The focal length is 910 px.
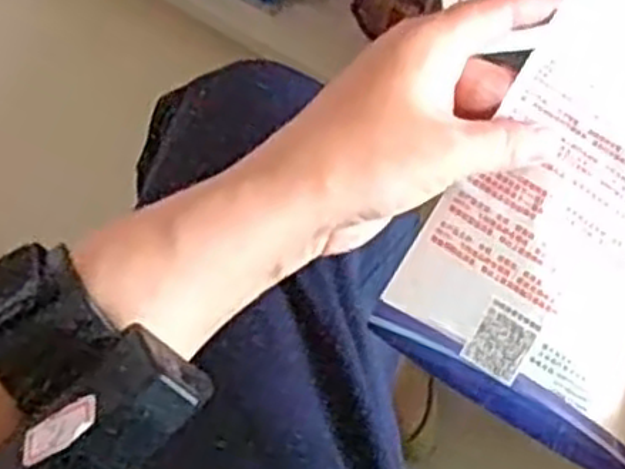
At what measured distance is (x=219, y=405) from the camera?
1.441 ft

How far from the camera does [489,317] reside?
36.6 cm

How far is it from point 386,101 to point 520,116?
64 mm

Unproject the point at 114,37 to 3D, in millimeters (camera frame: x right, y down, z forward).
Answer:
(-245, -259, 1283)

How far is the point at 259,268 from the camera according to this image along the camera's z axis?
33.6 centimetres

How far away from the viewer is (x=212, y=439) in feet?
1.435

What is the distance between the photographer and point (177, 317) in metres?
0.329

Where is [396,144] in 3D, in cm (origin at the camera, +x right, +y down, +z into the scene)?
(3.0, -3.2, 32.4)

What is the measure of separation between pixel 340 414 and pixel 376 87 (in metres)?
0.203

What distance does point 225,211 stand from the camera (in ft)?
1.051

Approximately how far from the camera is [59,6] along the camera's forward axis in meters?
1.251

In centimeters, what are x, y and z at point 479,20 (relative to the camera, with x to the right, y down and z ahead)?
(6.5, -8.4, 35.0)

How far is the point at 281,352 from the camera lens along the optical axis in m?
0.461

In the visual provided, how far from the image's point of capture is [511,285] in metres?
0.363
